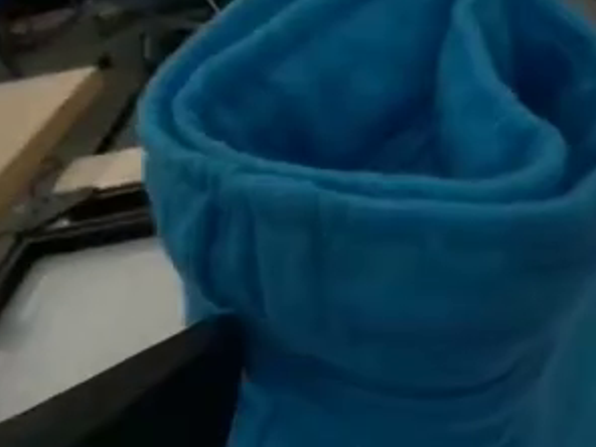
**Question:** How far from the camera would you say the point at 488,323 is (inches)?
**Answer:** Approximately 4 in.

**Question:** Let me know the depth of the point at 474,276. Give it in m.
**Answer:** I'd say 0.09 m.

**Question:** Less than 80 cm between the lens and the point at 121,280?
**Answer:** yes

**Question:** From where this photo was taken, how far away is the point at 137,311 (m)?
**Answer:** Roughly 0.55 m.

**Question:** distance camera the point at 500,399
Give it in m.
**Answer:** The point at 500,399 sits about 0.10 m away.

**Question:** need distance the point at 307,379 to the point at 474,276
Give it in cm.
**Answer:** They're about 3 cm apart.

